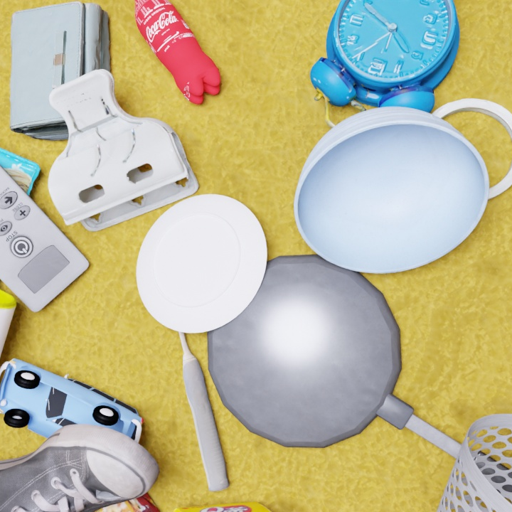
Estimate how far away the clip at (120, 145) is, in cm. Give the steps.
Endpoints: (77, 77), (135, 216)
Real size ≈ 13.7 cm
Apparent size = sqrt((135 - 77)^2 + (216 - 77)^2) = 151 px
Focal length ≈ 650 px
Depth = focal length * real size / apparent size = 650 * 13.7 / 151 = 59.0 cm
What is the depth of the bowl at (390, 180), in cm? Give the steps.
Endpoints: (295, 190), (489, 190)
Real size ≈ 16.2 cm
Apparent size = 489 - 295 = 194 px
Depth = focal length * real size / apparent size = 650 * 16.2 / 194 = 54.3 cm
